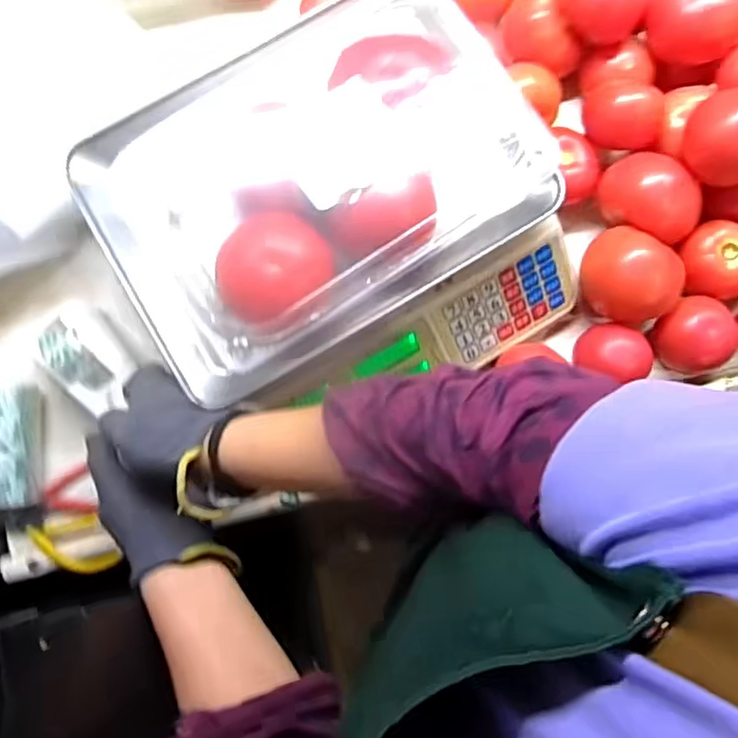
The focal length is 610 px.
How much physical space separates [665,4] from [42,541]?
28.12 inches

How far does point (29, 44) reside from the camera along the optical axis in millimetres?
535

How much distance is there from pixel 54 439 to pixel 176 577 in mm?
230

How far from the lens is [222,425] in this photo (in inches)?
15.98

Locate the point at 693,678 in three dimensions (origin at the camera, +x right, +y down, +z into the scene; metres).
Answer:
(0.090, 0.085, 0.165)

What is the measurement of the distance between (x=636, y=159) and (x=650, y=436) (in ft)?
1.236

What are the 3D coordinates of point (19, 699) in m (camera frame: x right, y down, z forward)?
(-0.164, 0.156, 0.300)

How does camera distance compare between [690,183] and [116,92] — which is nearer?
[690,183]

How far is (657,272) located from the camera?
1.601 ft

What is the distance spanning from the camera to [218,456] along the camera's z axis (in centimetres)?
40.4

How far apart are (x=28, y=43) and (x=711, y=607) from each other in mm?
634

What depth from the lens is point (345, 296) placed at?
40.8cm

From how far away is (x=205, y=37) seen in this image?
57.4 centimetres

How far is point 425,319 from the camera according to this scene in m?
0.503

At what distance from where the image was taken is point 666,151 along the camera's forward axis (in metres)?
0.534

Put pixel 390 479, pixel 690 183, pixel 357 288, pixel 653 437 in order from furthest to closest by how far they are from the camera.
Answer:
pixel 690 183 → pixel 357 288 → pixel 390 479 → pixel 653 437

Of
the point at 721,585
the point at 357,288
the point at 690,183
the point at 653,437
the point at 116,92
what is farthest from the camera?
the point at 116,92

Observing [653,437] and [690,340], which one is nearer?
[653,437]

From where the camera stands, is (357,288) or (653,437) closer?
(653,437)

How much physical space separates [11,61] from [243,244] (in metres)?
0.313

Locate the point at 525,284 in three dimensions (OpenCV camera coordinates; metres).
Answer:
(0.135, -0.073, 0.514)

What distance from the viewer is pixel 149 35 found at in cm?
55.7

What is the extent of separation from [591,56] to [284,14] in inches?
11.59
